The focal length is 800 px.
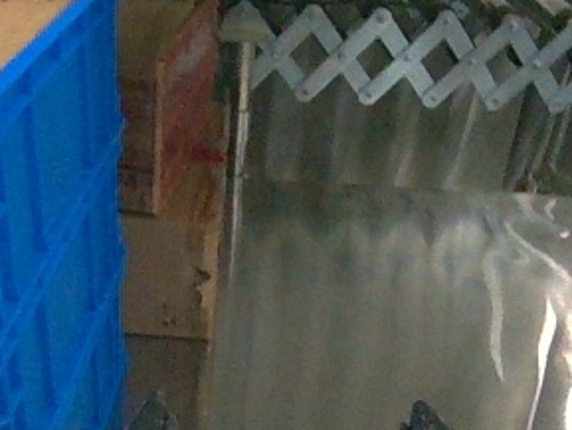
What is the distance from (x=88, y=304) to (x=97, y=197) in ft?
0.341

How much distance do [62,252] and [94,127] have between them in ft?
0.437

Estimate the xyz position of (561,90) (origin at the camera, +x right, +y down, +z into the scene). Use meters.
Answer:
(0.476, -0.217, 1.442)

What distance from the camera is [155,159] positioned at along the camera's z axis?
89.5 cm

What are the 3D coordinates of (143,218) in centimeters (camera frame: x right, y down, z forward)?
(-17.1, 0.6, 93.3)

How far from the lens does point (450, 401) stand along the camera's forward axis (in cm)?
101.0

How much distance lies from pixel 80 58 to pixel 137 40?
24.0 centimetres

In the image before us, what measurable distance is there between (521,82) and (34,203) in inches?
42.23

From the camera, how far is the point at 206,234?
94.3cm

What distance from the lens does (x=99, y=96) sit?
0.712 meters

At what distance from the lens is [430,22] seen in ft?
4.508

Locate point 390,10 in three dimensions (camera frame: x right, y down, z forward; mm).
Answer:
(172, -341, 1364)

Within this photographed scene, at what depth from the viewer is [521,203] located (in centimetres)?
142.5

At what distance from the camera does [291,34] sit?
4.378 feet

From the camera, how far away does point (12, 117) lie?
485 mm

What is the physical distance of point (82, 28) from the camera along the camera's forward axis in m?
0.638
